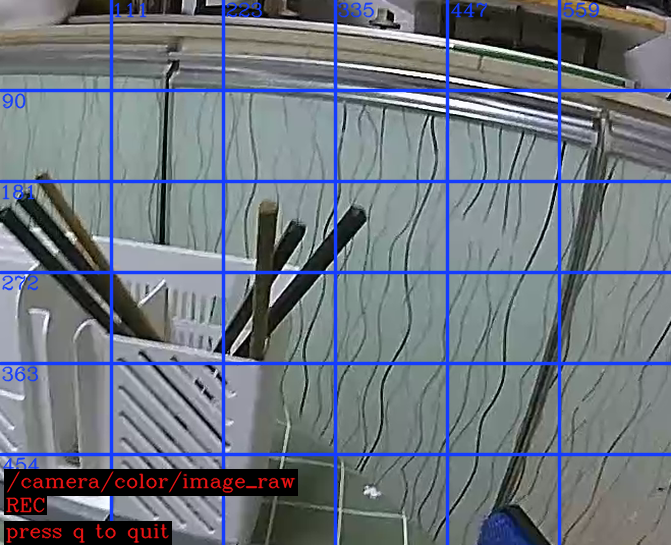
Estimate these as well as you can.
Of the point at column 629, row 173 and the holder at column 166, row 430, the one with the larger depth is the point at column 629, row 173.
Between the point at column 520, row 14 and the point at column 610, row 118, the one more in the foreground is the point at column 610, row 118.
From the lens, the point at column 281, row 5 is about 92.7 cm away.
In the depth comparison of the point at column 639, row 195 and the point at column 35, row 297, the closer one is the point at column 35, row 297.
